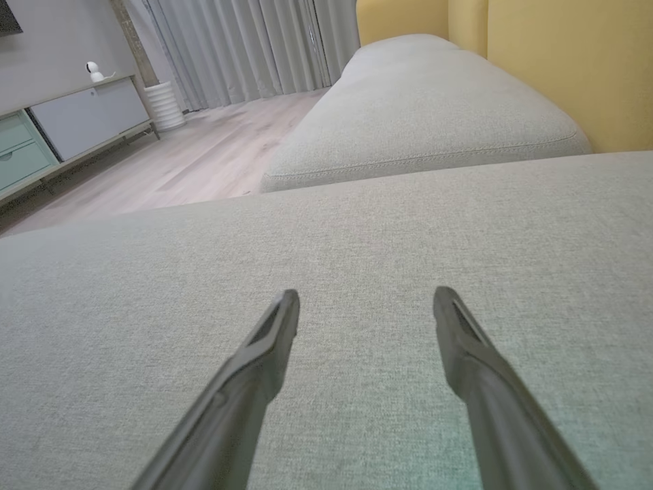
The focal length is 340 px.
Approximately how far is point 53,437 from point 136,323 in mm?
76

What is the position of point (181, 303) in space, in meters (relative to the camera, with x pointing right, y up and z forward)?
(-0.099, -0.041, 0.239)

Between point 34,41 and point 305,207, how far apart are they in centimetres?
302.9

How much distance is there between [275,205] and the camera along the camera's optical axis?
1.198ft

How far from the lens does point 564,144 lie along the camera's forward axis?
0.471 metres

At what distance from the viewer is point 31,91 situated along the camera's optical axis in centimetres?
231.0

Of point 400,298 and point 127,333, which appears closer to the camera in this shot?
point 400,298

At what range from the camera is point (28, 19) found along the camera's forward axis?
2.331 metres

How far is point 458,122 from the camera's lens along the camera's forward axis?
54.1 centimetres

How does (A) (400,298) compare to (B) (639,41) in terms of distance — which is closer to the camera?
(A) (400,298)

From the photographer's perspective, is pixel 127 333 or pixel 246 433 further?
pixel 127 333

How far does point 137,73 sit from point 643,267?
3.399m

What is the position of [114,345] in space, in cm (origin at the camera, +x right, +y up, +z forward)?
(-13.4, -6.4, 22.1)

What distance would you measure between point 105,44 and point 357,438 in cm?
366.7

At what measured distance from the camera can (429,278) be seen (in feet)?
0.658

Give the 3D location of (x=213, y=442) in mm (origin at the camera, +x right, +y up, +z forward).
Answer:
(-21, -37, 62)

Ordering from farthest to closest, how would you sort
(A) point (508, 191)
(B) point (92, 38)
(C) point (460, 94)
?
(B) point (92, 38), (C) point (460, 94), (A) point (508, 191)

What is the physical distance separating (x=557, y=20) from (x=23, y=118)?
245.7cm

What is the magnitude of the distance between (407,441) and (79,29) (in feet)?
11.674

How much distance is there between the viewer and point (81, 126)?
2253 mm

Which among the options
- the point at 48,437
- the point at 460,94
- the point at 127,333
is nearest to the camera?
the point at 48,437

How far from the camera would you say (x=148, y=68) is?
307.0cm

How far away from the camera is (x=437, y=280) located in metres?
0.198
